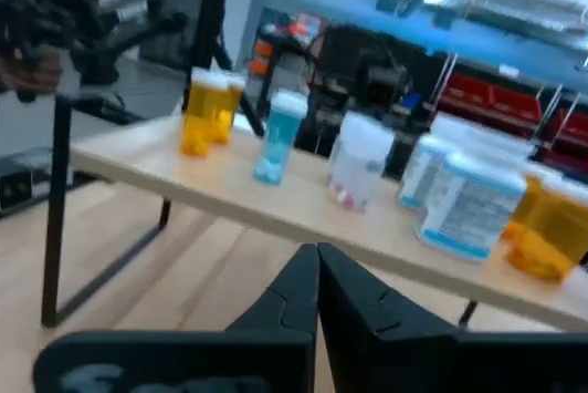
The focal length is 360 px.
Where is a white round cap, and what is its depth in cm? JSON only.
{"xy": [290, 101], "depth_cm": 25.0}
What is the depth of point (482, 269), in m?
0.235
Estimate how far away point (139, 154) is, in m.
0.245
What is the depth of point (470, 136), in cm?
23.1
